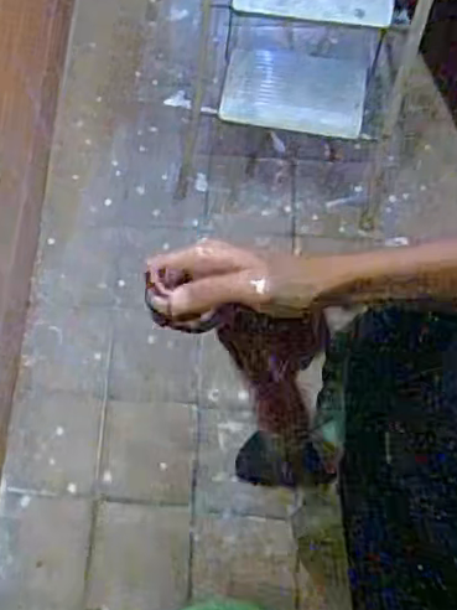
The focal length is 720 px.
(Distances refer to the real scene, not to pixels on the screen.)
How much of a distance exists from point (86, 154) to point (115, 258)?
26.8 centimetres

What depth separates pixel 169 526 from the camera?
1493 millimetres

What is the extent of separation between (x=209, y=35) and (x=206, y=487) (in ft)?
3.555

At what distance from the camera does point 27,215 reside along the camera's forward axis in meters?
1.589

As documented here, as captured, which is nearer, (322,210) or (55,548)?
(55,548)

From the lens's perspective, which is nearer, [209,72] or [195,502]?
[195,502]

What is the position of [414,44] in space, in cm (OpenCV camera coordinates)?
(38.2, -54.5, 149.0)

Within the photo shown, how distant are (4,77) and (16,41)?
116mm

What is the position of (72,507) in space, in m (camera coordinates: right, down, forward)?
(-0.313, 0.389, 1.465)

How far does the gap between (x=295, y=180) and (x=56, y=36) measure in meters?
0.804

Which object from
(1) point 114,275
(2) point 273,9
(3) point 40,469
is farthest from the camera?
(1) point 114,275

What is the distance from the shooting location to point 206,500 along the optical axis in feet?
4.841

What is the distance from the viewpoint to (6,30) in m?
1.828

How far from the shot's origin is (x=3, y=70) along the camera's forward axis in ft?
6.127

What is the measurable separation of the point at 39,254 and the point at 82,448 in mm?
427

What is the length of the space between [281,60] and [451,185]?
469 millimetres

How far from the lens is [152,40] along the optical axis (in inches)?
68.69

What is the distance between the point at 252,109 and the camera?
4.991 ft

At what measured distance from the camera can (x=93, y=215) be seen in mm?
1619

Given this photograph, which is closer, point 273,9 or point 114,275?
point 273,9

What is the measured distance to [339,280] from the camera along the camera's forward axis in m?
0.514

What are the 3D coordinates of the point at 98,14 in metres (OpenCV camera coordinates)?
(-0.357, -0.812, 1.876)

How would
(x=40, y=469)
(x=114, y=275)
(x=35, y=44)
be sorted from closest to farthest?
(x=40, y=469), (x=114, y=275), (x=35, y=44)
